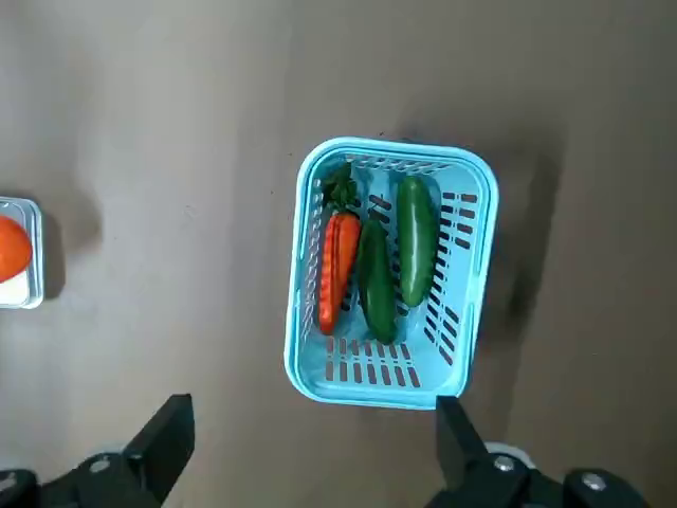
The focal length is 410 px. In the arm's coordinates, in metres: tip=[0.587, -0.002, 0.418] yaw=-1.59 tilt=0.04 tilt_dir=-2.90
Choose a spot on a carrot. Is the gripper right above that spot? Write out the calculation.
Carrot: at (342, 235)
Spot straight below the gripper: (330, 252)
Error right in the picture ≈ 0.015 m
Error up in the picture ≈ 0.023 m
Picture right, in the arm's axes = (cos(yaw), sin(yaw)) = (cos(-1.59), sin(-1.59)) = (-0.019, -1.000)
Picture up, in the arm's axes = (-sin(yaw), cos(yaw)) = (1.000, -0.019)
Move = error right · picture right + error up · picture up = 0.015 · (-0.019, -1.000) + 0.023 · (1.000, -0.019) = (0.023, -0.015) m
Goal = tip + move = (0.587, -0.002) + (0.023, -0.015) = (0.610, -0.017) m
Distance to move = √(0.023² + (-0.015)²) = 0.027 m
Lined up (within 0.02 m)? 0.027 ≥ 0.02, so no
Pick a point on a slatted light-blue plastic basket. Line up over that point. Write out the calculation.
Slatted light-blue plastic basket: at (344, 367)
Spot straight below the gripper: (330, 252)
Error right in the picture ≈ 0.015 m
Error up in the picture ≈ -0.129 m
Picture right, in the arm's axes = (cos(yaw), sin(yaw)) = (cos(-1.59), sin(-1.59)) = (-0.019, -1.000)
Picture up, in the arm's axes = (-sin(yaw), cos(yaw)) = (1.000, -0.019)
Move = error right · picture right + error up · picture up = 0.015 · (-0.019, -1.000) + (-0.129) · (1.000, -0.019) = (-0.129, -0.013) m
Goal = tip + move = (0.587, -0.002) + (-0.129, -0.013) = (0.458, -0.015) m
Distance to move = √((-0.129)² + (-0.013)²) = 0.130 m
Lined up before the move (within 0.02 m)? 0.130 ≥ 0.02, so no
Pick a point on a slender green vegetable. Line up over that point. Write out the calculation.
Slender green vegetable: at (417, 221)
Spot straight below the gripper: (330, 252)
Error right in the picture ≈ 0.109 m
Error up in the picture ≈ 0.039 m
Picture right, in the arm's axes = (cos(yaw), sin(yaw)) = (cos(-1.59), sin(-1.59)) = (-0.019, -1.000)
Picture up, in the arm's axes = (-sin(yaw), cos(yaw)) = (1.000, -0.019)
Move = error right · picture right + error up · picture up = 0.109 · (-0.019, -1.000) + 0.039 · (1.000, -0.019) = (0.037, -0.110) m
Goal = tip + move = (0.587, -0.002) + (0.037, -0.110) = (0.624, -0.112) m
Distance to move = √(0.037² + (-0.110)²) = 0.116 m
Lined up before the move (within 0.02 m)? 0.116 ≥ 0.02, so no
